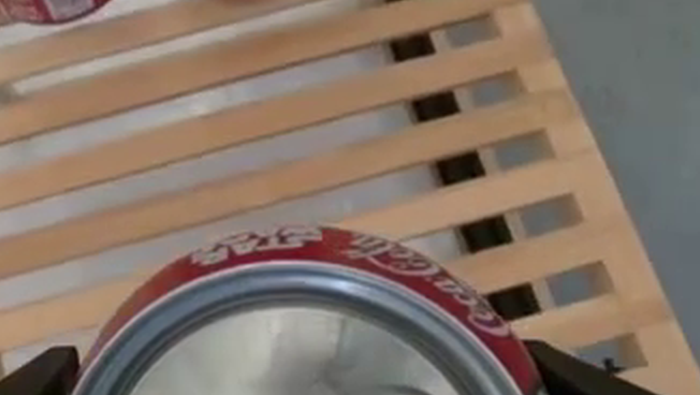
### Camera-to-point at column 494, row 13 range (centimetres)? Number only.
30.2

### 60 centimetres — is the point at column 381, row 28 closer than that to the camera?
Yes

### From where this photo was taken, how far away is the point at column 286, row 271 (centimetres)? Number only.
8.0

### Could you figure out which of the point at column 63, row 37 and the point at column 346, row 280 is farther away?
point at column 63, row 37

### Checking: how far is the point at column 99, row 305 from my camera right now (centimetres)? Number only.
23.8

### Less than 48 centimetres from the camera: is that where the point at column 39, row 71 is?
Yes

